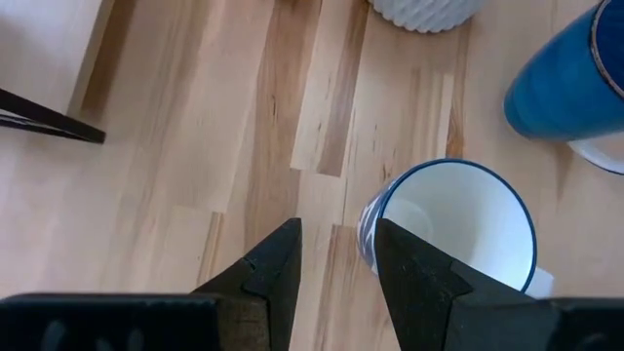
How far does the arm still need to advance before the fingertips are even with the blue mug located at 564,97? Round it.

12 centimeters from the fingertips.

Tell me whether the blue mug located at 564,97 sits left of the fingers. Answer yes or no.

no

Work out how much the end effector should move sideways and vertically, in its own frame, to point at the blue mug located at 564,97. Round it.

It's 16 centimeters right and 3 centimeters up in the gripper's frame.

